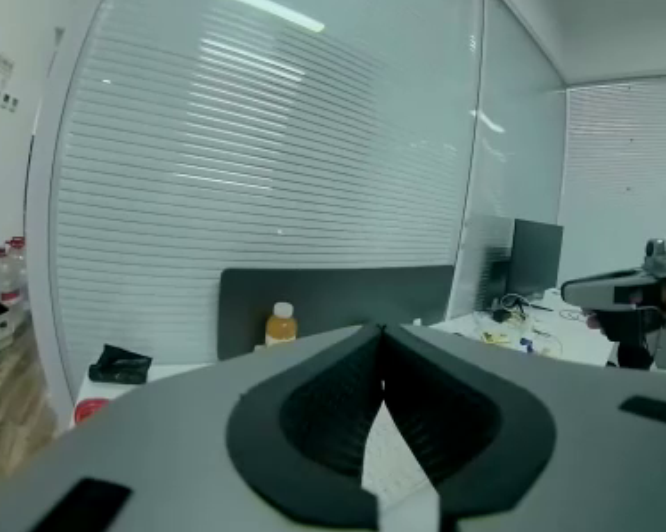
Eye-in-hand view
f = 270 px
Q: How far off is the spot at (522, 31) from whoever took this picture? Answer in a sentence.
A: Seen from the camera, the spot at (522, 31) lies at a depth of 0.859 m.
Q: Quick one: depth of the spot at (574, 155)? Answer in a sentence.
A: The spot at (574, 155) is at a depth of 1.300 m.
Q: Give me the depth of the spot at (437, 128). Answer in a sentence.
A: From the viewpoint of this photo, the spot at (437, 128) is 0.760 m away.
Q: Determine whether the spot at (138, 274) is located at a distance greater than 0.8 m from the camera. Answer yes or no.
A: no
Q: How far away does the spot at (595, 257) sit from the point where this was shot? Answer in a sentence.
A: The depth of the spot at (595, 257) is 1.281 m.
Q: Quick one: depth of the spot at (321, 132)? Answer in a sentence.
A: The spot at (321, 132) has a depth from the camera of 0.595 m.
